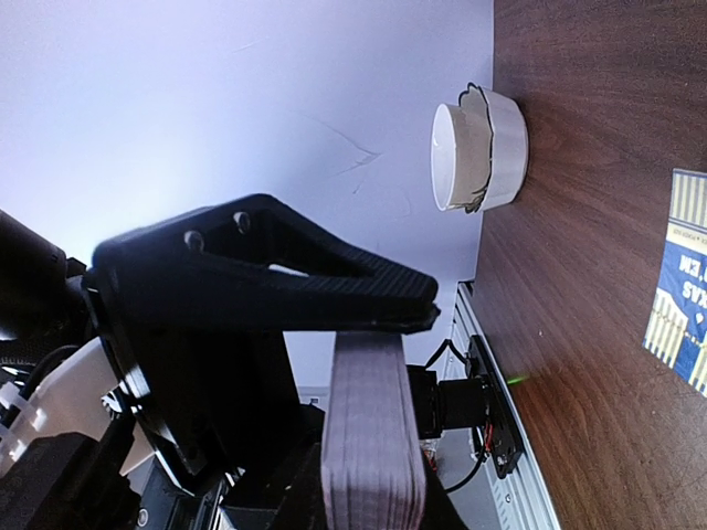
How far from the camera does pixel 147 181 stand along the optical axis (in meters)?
0.521

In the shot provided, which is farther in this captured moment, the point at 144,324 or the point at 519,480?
the point at 519,480

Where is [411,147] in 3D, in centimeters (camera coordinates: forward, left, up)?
(49.7, -7.2, 15.8)

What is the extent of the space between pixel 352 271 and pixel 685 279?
0.490 feet

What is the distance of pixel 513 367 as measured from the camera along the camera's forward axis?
374 millimetres

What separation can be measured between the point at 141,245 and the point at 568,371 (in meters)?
0.298

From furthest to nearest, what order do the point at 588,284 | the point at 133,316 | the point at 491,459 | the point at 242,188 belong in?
the point at 242,188
the point at 491,459
the point at 588,284
the point at 133,316

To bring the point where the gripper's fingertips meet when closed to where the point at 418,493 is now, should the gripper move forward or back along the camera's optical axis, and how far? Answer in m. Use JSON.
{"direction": "back", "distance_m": 0.033}

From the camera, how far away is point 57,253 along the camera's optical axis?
138 millimetres

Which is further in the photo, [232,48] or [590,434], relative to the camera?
[232,48]

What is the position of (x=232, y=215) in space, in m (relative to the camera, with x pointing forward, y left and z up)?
(0.114, 0.040, 0.015)

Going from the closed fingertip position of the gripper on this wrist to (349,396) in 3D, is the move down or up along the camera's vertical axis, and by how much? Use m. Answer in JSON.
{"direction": "up", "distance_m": 0.025}

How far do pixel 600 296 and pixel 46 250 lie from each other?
1.063 ft

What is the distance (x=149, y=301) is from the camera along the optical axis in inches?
3.25

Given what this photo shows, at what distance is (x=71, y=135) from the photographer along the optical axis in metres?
0.474

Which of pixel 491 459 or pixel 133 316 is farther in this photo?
pixel 491 459

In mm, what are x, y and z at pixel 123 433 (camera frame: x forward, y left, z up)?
(104, 83, -60)

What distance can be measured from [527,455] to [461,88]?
44.6 cm

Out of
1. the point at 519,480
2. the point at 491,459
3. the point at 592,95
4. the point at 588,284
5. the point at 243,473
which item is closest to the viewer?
the point at 243,473

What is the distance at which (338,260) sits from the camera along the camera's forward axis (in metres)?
0.109

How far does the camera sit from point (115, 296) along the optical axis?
83mm

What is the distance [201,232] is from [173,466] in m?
0.091

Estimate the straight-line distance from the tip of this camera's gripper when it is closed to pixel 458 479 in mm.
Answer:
581

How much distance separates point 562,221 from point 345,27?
1.176ft

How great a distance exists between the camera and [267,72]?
0.451 metres

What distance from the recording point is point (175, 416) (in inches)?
3.92

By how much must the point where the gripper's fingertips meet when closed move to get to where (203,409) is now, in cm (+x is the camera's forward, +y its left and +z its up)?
(1.7, 5.3, 0.6)
